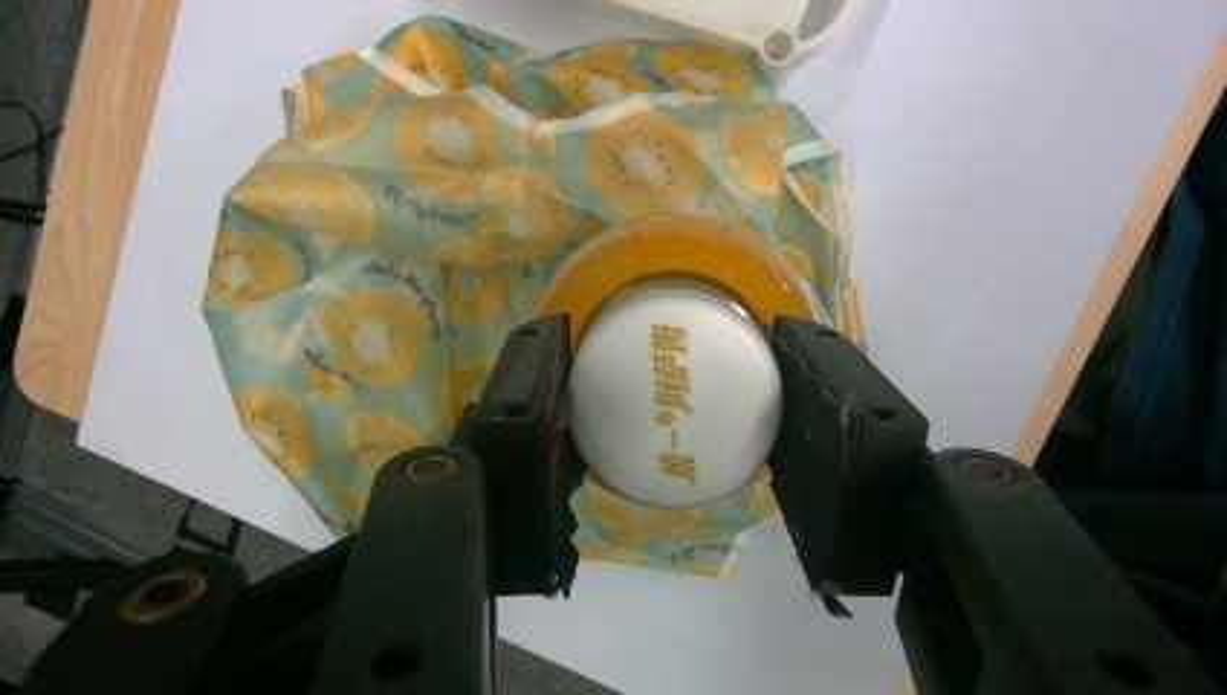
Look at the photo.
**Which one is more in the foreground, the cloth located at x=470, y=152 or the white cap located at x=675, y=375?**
It's the white cap.

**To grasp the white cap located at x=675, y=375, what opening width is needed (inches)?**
The white cap located at x=675, y=375: about 1.2 inches.

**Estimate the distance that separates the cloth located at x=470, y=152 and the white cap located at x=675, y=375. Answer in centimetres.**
The distance is about 19.0 centimetres.

